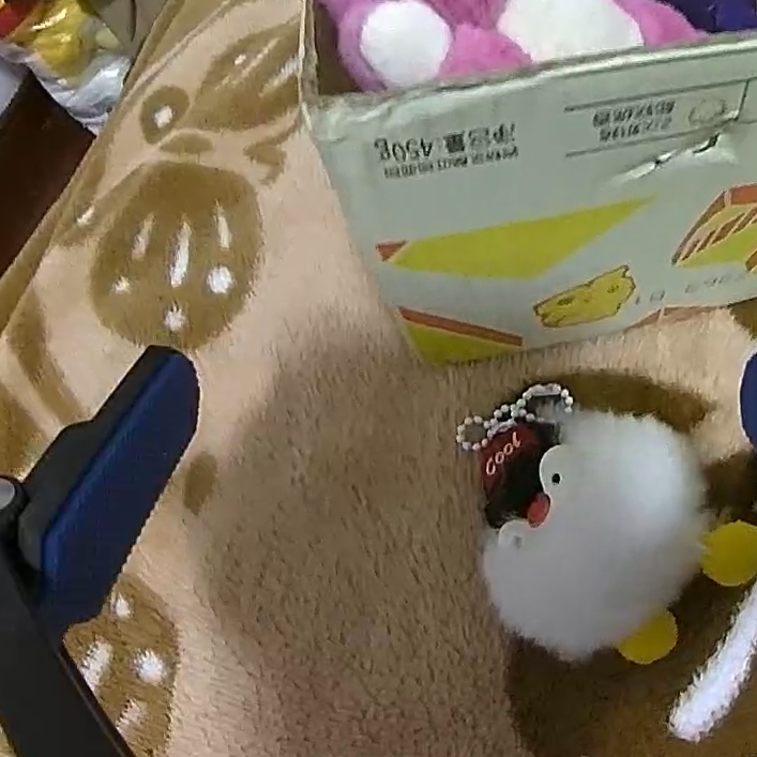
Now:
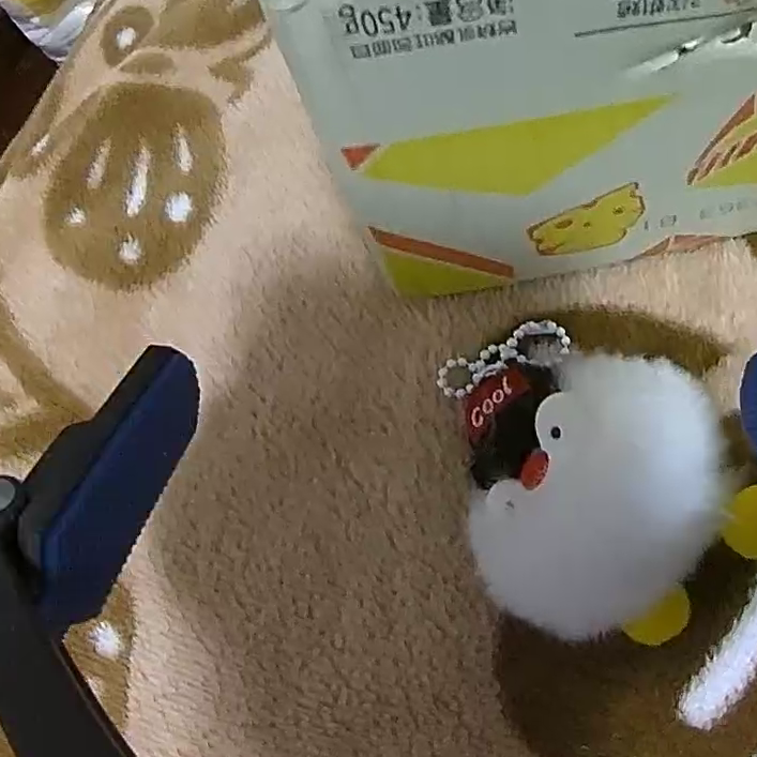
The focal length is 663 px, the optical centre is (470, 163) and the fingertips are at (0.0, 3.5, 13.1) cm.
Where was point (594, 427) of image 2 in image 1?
[589, 474]
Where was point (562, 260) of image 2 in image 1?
[565, 331]
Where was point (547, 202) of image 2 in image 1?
[550, 284]
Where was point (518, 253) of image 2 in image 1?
[526, 325]
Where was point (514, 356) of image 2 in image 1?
[523, 414]
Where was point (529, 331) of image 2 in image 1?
[536, 393]
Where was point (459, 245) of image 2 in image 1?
[475, 320]
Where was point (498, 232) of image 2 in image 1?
[508, 309]
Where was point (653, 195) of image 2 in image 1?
[642, 275]
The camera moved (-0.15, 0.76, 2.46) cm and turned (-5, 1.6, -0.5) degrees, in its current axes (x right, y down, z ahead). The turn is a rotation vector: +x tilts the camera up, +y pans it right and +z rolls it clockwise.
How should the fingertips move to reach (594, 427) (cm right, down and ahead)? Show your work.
In image 1: (589, 474)
Lens distortion: too large to triangulate
Depth ≈ 11.9 cm
Right of the camera ≈ 2.4 cm
Down from the camera ≈ 5.1 cm
From the fingertips = (right, down, depth) - fingertips = (2.4, 5.1, 11.9) - (0.0, 3.5, 13.1) = (2.4, 1.6, -1.2) cm
Between the fingers? maybe
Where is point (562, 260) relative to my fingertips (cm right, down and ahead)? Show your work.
In image 1: (565, 331)
Lens distortion: too large to triangulate
Depth ≈ 16.5 cm
Right of the camera = (x - centre x) * depth / focal length = (562 - 470) * 16.5 / 663 = 2.3 cm
Down from the camera = (y - centre y) * depth / focal length = (260 - 163) * 16.5 / 663 = 2.4 cm
From the fingertips = (right, down, depth) - fingertips = (2.3, 2.4, 16.5) - (0.0, 3.5, 13.1) = (2.3, -1.1, 3.4) cm
Between the fingers? no
